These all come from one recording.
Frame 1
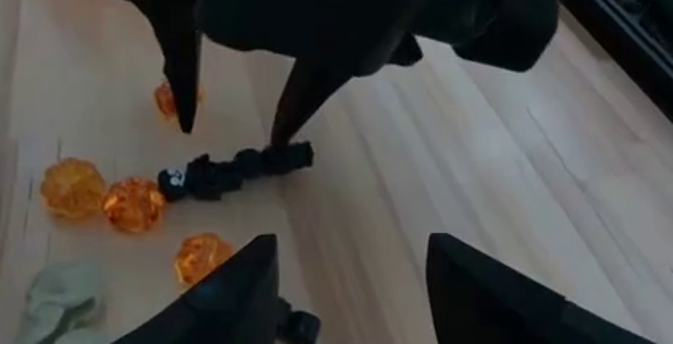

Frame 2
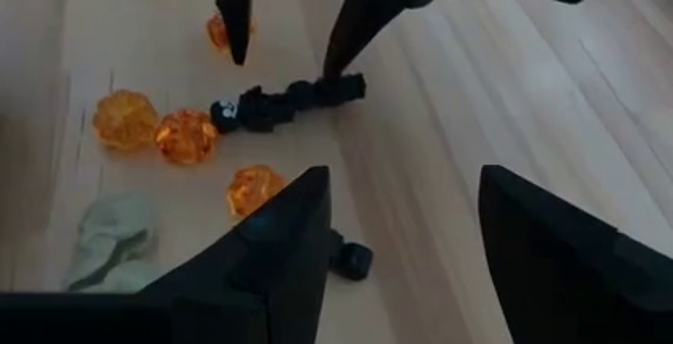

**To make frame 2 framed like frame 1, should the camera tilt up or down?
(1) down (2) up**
(2) up

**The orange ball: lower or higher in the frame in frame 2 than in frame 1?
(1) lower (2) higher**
(2) higher

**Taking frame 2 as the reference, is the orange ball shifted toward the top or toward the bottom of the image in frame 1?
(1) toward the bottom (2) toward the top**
(1) toward the bottom

